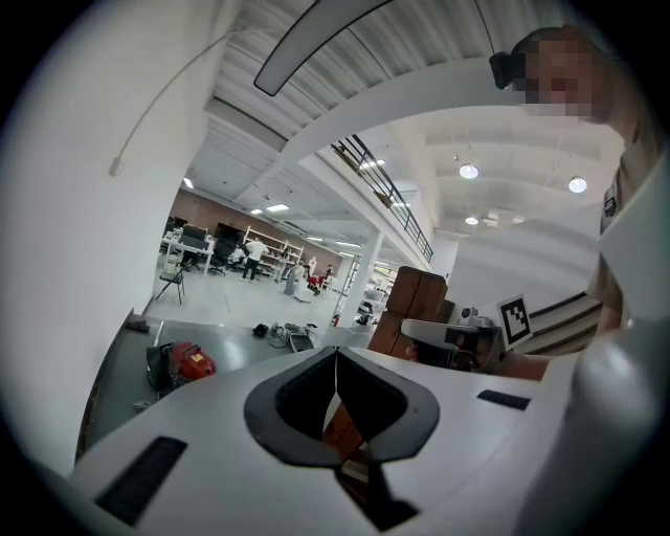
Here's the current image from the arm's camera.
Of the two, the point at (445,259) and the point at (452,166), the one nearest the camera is the point at (452,166).
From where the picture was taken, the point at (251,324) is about 2.77 metres away.
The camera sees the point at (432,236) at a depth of 7.22 metres.
